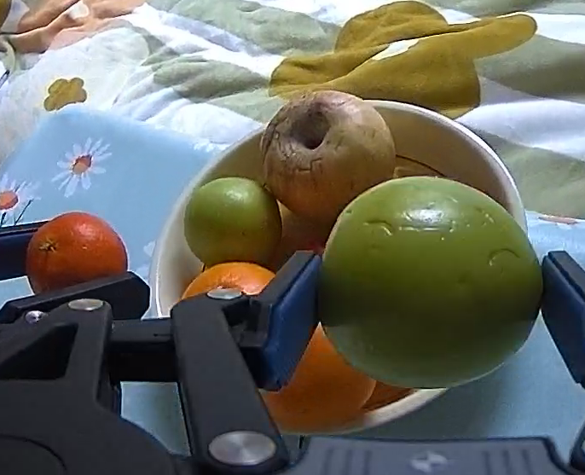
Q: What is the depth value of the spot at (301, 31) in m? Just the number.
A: 0.795
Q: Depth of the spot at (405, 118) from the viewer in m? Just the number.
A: 0.358
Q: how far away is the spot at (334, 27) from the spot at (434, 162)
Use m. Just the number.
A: 0.484
